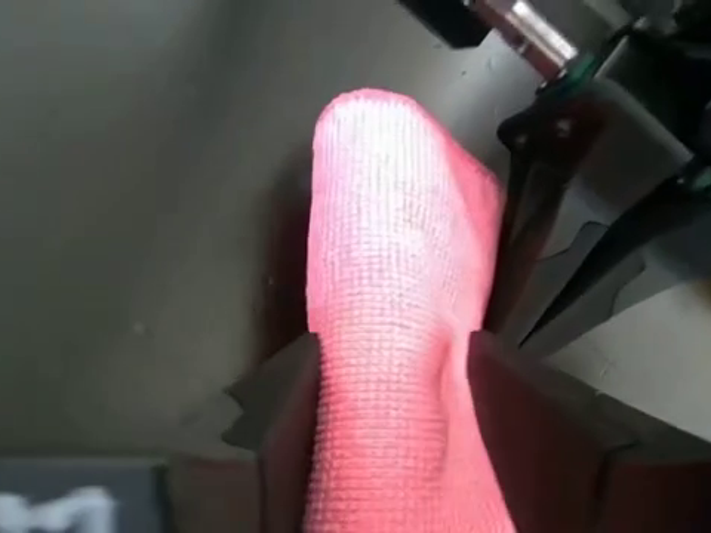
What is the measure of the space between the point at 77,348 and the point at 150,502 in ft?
0.27

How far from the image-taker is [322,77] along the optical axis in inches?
6.95

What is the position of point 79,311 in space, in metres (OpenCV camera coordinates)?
(-0.063, 0.010, 0.107)

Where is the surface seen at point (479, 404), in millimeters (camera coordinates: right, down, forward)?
(25, 28, 98)

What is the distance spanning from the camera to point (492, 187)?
146mm

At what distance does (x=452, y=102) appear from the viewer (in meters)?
0.21

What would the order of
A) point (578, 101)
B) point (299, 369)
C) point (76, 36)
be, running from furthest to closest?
point (76, 36)
point (578, 101)
point (299, 369)

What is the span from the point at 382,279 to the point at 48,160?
3.49 inches

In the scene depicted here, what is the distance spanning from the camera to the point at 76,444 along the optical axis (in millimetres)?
96

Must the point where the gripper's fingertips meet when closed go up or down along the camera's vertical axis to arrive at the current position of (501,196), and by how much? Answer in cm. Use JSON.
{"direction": "up", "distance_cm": 4.1}

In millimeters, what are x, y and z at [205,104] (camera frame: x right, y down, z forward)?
(-46, -50, 147)

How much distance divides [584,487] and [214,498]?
0.05m

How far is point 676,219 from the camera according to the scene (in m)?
0.12

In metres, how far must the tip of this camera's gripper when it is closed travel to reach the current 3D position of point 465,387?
0.02

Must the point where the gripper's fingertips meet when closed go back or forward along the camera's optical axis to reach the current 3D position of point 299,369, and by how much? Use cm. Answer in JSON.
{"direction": "back", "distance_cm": 2.5}

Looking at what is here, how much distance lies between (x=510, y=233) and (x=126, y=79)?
11.9 cm

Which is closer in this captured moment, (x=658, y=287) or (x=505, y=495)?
(x=505, y=495)

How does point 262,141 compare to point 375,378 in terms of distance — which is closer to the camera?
point 375,378

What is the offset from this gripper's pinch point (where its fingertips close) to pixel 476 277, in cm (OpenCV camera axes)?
(2.4, -1.6, 1.9)

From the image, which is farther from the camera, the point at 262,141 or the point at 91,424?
the point at 262,141

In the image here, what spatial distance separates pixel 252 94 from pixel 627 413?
139 mm

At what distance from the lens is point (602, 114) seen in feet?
0.37

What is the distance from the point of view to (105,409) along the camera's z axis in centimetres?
10.2

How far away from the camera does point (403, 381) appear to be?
0.10 metres

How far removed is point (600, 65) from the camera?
0.363ft

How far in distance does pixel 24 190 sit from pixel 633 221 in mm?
154

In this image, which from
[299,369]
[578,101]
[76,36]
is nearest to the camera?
[299,369]
